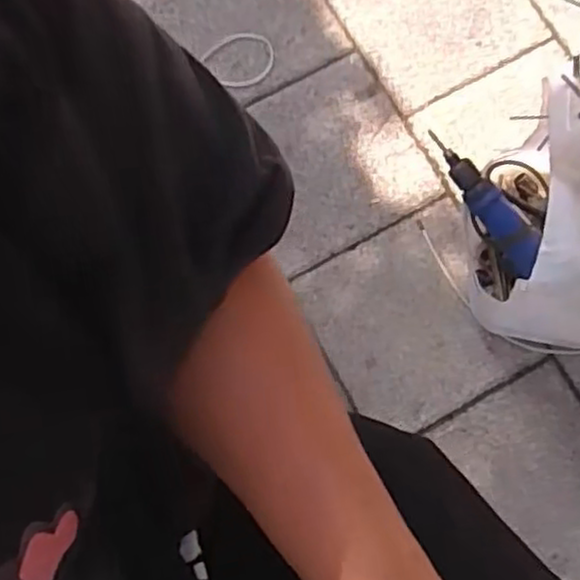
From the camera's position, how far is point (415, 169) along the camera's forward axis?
0.96 m

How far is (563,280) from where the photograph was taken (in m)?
0.59

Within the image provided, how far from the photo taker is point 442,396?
0.89 metres

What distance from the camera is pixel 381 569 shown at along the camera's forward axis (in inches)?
11.47

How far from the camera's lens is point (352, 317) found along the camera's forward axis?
934 mm

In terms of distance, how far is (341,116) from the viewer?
3.271 ft

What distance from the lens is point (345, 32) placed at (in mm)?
1020

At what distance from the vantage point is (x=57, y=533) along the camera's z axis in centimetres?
25.8

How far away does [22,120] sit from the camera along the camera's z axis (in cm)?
21.1
